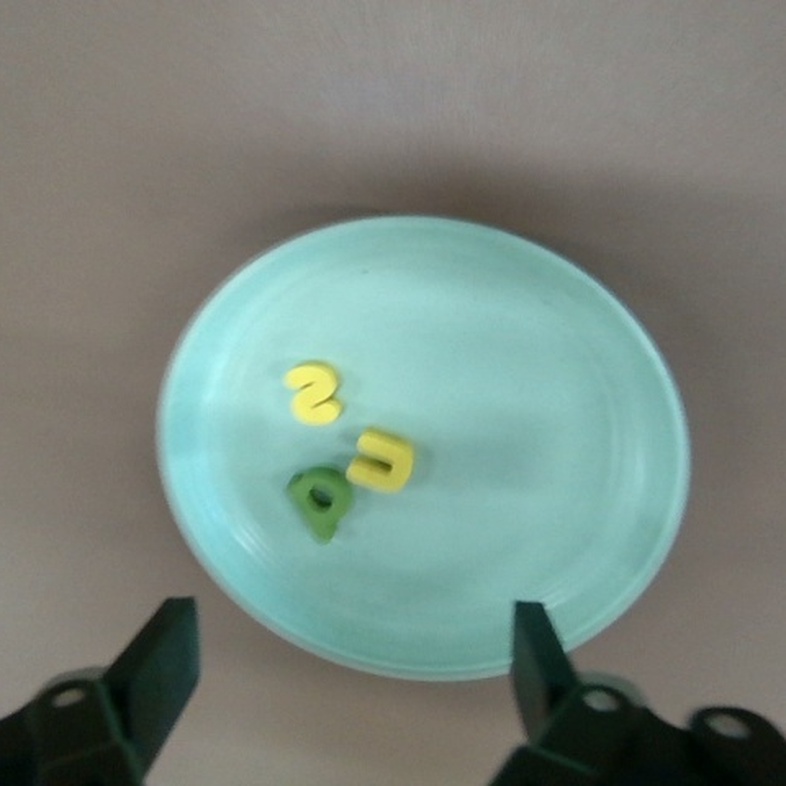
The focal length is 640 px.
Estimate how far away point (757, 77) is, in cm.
19.8
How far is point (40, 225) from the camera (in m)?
0.25
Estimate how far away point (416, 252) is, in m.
0.23
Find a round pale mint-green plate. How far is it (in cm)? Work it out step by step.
Location: (472, 344)
Endpoints: (161, 404), (684, 491)
Apparent size = sqrt((684 - 161)^2 + (491 - 404)^2) = 530 px
Real size ≈ 20.1 cm
Distance from the camera = focal length * real size / apparent size = 640 * 20.1 / 530 = 24.3 cm
